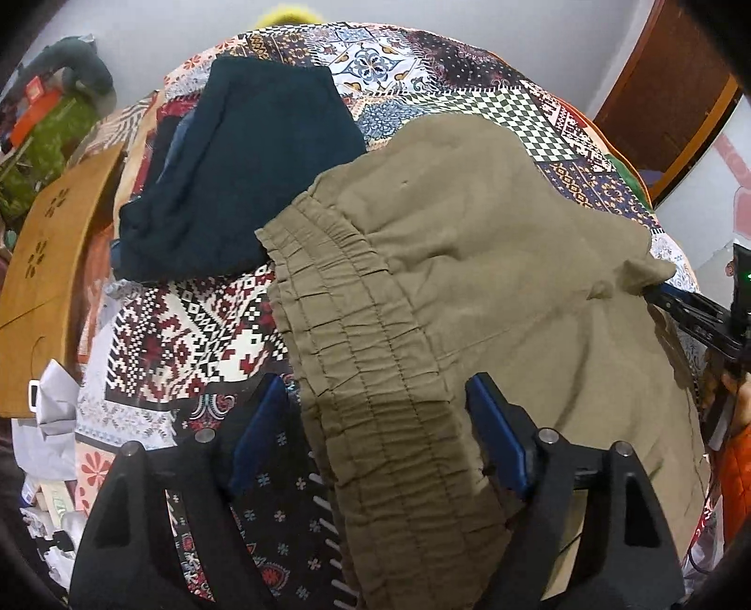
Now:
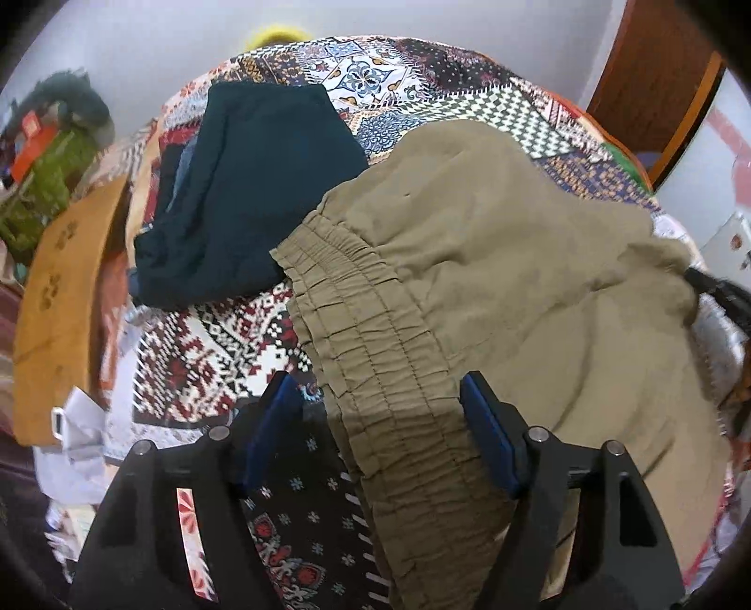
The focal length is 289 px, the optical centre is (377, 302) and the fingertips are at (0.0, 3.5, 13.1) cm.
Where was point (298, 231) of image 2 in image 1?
[286, 212]
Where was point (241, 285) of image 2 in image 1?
[224, 264]
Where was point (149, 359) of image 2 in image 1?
[125, 334]
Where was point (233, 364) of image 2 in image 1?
[208, 346]
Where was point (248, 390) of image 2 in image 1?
[220, 374]
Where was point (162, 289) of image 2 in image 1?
[143, 263]
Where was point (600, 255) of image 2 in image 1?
[597, 263]
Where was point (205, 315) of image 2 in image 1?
[185, 292]
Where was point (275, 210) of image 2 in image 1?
[266, 190]
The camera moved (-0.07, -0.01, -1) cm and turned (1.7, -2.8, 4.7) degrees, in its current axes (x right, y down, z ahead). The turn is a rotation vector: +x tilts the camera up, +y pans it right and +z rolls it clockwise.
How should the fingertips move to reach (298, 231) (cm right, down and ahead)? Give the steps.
In image 1: (286, 212)
Lens distortion: small
Corrected for the turn = (286, 212) rotated by (-1.7, 2.8, -4.7) degrees = (295, 230)
Disparity in x = 295 − 298 = -3 px, too small to triangulate
Depth by eye ≈ 21.6 cm
Right of the camera ≈ -6.2 cm
Down from the camera ≈ -5.5 cm
From the fingertips = (right, down, depth) − fingertips = (-6.2, -5.5, 21.6) − (0.0, 3.5, 13.1) = (-6.2, -9.0, 8.5) cm
Would the fingertips close on that exact spot? no
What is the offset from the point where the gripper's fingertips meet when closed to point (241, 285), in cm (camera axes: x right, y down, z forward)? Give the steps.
In image 1: (224, 264)
Lens distortion: too large to triangulate
Depth by eye ≈ 23.4 cm
Right of the camera ≈ -11.9 cm
Down from the camera ≈ -1.5 cm
From the fingertips = (right, down, depth) − fingertips = (-11.9, -1.5, 23.4) − (0.0, 3.5, 13.1) = (-11.9, -5.0, 10.3) cm
Would the fingertips close on that exact spot? no
